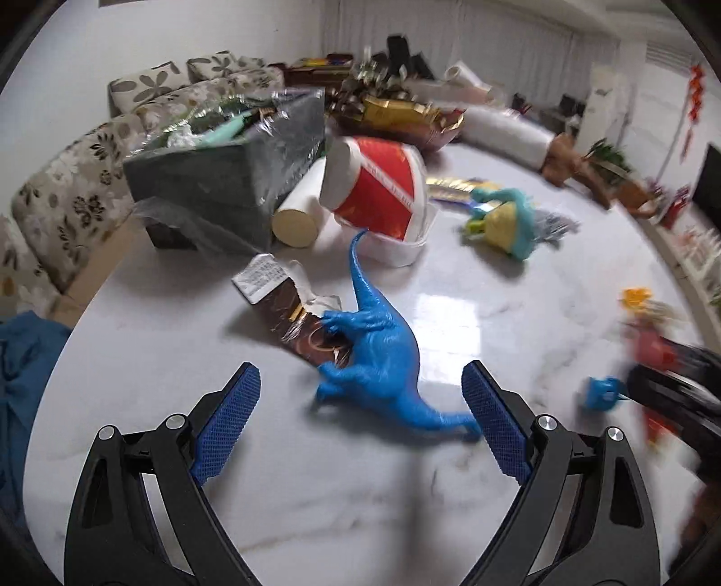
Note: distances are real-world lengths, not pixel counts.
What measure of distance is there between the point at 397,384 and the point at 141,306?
0.703 feet

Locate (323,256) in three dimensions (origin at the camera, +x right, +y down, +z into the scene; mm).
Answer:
(-32, -30, 229)

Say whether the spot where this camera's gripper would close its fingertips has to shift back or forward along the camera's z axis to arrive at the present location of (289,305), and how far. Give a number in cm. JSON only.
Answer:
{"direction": "forward", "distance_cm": 4.8}

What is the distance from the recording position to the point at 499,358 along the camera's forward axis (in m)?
0.173

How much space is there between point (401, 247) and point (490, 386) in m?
0.143

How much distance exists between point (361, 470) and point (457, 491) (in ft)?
0.179

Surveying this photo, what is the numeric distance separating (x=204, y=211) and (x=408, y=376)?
0.195 meters

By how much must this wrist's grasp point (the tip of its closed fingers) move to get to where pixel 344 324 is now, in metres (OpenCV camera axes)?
(-0.009, -0.017, 0.024)

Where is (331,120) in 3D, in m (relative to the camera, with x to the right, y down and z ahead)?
(-0.043, -0.243, 0.336)

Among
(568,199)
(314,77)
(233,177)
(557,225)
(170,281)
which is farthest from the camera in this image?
(314,77)

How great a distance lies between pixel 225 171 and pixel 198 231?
0.058 m

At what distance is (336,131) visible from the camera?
0.347 meters

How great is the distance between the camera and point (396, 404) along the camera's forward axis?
12.9cm

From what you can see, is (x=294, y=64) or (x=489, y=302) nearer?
(x=489, y=302)

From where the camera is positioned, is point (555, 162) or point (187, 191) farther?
point (555, 162)

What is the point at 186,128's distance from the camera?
0.207 metres

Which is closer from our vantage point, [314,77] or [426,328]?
[426,328]

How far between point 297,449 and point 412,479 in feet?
0.209

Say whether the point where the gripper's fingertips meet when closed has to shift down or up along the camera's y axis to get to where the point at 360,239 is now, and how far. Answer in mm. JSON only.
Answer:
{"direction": "up", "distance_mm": 77}

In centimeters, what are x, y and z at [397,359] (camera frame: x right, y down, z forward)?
(1.8, 3.4, 14.0)

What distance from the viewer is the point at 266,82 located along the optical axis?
1744mm

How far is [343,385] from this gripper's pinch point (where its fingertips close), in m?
0.016

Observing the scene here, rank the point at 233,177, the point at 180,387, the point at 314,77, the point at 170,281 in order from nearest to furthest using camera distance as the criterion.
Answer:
the point at 180,387 → the point at 233,177 → the point at 170,281 → the point at 314,77

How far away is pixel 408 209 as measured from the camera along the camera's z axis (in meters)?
0.209

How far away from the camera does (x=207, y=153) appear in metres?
0.159

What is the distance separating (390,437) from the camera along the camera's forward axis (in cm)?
13.7

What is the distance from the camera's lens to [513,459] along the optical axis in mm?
65
